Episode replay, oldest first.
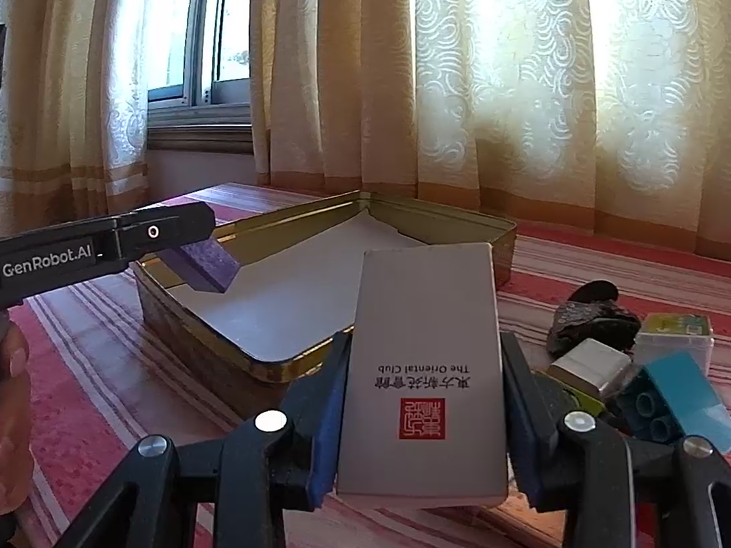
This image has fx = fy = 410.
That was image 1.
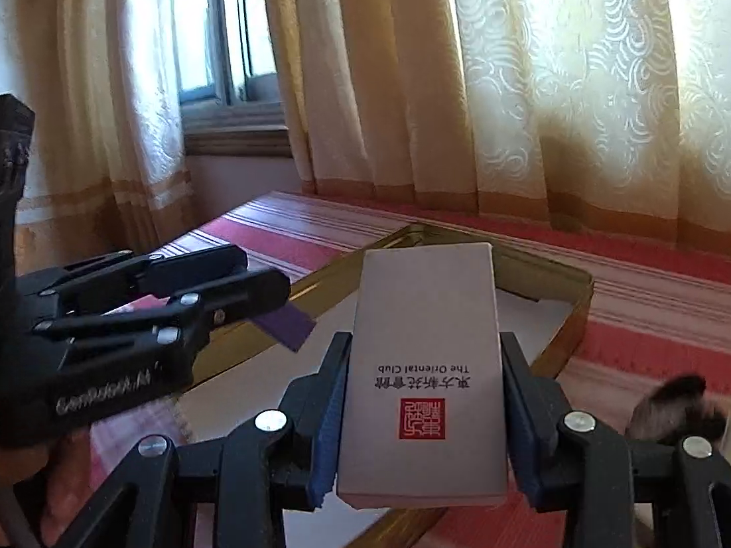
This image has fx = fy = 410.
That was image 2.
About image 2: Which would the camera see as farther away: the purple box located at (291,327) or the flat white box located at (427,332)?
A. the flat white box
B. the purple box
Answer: B. the purple box
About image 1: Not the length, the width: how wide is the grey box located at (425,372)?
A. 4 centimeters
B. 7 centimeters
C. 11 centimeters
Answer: A. 4 centimeters
